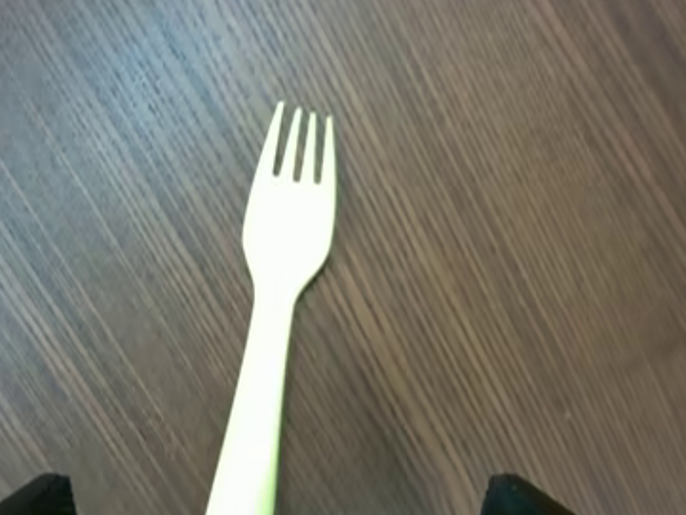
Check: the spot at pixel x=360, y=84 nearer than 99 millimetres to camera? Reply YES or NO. NO.
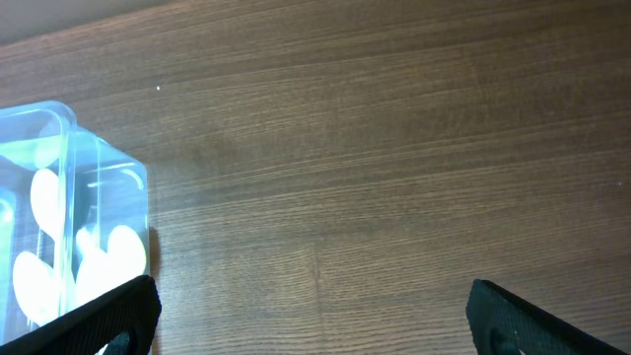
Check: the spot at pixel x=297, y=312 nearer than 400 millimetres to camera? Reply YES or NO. YES.
